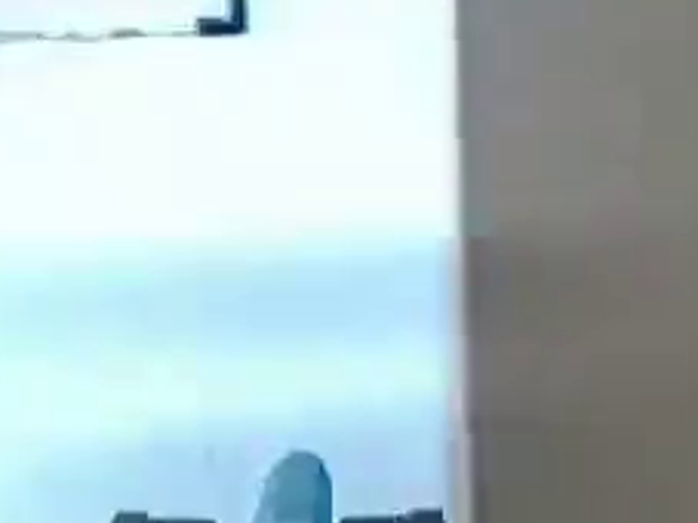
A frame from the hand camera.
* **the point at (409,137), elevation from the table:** 0.000 m
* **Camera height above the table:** 0.378 m
